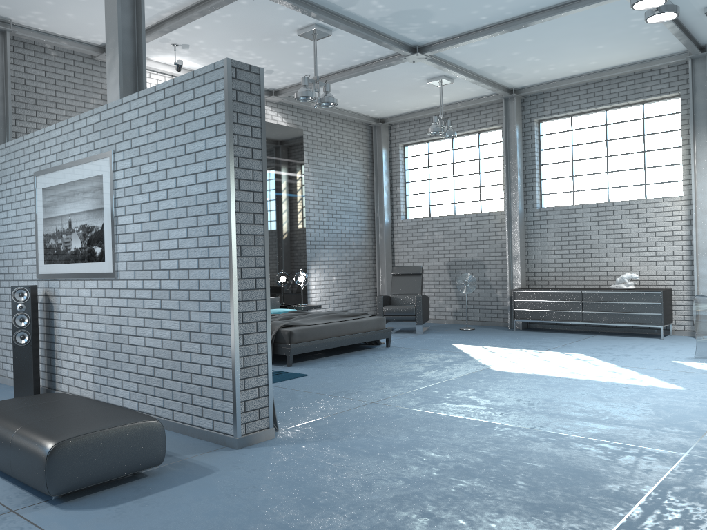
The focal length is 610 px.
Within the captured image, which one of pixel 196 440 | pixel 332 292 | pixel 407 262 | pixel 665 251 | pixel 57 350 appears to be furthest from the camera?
pixel 407 262

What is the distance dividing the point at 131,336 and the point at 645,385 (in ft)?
14.6

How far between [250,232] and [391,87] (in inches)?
260

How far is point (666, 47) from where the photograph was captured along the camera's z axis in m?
8.33

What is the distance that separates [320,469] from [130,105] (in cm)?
307

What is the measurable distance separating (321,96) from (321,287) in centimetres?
431

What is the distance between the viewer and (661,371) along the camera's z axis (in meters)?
6.15

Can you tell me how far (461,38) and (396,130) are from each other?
4.44m

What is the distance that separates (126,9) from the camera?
4.99 m

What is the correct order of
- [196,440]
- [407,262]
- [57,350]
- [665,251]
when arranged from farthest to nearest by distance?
[407,262]
[665,251]
[57,350]
[196,440]

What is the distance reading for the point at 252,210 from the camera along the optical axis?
4039 millimetres

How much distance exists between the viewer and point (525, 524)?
268 cm

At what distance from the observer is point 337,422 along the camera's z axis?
4497 mm

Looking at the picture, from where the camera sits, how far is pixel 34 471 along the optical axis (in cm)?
306

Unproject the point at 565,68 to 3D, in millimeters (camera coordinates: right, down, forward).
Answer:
(3177, -2939, 9162)

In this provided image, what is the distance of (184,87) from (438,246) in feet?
25.7

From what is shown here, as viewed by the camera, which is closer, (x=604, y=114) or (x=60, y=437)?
(x=60, y=437)

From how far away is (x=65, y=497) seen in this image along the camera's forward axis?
3.16 meters

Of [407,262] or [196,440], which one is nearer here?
[196,440]

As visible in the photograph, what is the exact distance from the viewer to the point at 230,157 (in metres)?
3.91

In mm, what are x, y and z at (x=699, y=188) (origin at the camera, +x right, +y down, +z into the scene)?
(4779, -1062, 8450)

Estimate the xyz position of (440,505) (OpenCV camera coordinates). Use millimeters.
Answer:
(417, 1148, 2921)

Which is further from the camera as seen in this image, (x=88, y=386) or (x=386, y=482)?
(x=88, y=386)
